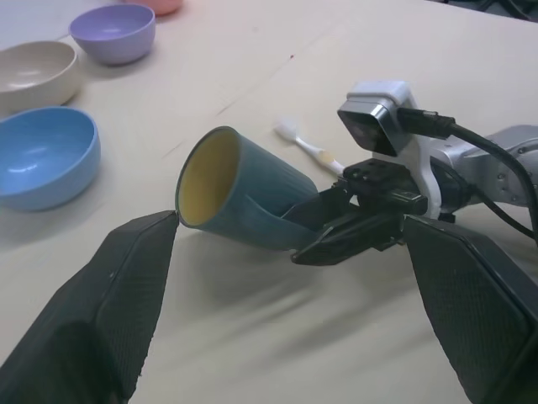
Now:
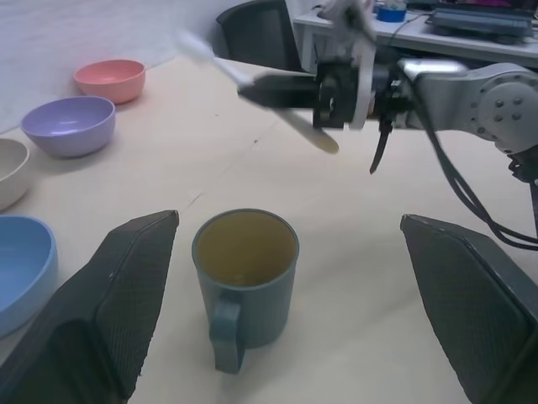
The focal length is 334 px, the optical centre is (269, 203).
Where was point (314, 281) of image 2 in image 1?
hidden
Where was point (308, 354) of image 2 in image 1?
hidden
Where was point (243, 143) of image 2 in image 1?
[278, 59]
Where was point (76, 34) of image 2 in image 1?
out of view
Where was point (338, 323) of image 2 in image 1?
hidden
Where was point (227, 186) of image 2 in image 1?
[257, 99]
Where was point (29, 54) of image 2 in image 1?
out of view
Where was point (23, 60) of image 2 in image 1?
out of view
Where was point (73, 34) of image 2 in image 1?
out of view
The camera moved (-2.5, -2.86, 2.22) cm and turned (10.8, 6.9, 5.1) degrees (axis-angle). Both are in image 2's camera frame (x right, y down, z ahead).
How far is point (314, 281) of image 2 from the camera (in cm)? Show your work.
In image 1: hidden, so can't triangulate
Estimated depth ≈ 33.6 cm
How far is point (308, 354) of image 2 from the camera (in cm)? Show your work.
In image 1: hidden, so can't triangulate
Estimated depth ≈ 28.3 cm
